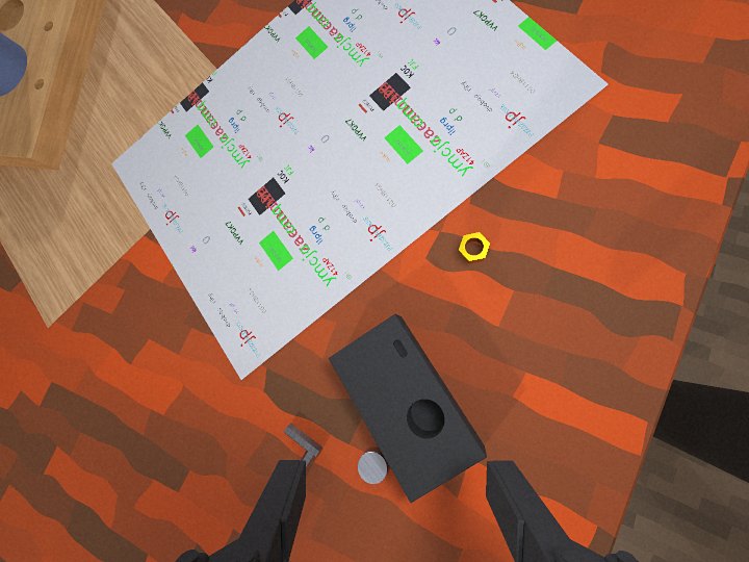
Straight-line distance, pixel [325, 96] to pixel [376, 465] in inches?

Around 9.8 inches.

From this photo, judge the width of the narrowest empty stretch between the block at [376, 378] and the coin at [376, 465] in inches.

Around 0.3 inches.

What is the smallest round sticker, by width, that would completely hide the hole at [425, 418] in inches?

Around 0.8 inches.

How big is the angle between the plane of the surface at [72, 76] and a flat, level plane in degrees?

Around 90°.

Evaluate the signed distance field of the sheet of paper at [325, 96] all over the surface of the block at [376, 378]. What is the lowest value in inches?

Around 1.1 inches.

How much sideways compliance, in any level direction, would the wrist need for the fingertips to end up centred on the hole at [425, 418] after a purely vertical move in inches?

Around 0.7 inches.

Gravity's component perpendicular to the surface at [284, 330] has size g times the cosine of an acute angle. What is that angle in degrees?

Around 0°.

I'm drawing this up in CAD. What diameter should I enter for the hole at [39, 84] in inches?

Around 0.4 inches.

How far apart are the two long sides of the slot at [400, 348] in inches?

Around 0.2 inches.

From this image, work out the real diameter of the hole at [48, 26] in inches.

Around 0.4 inches.

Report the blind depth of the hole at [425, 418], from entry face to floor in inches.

Around 0.7 inches.

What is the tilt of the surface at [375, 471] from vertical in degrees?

Around 90°.

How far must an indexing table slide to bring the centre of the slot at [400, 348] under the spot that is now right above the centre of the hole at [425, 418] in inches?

Around 1.5 inches.

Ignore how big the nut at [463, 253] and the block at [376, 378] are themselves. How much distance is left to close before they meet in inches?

Around 2.1 inches.

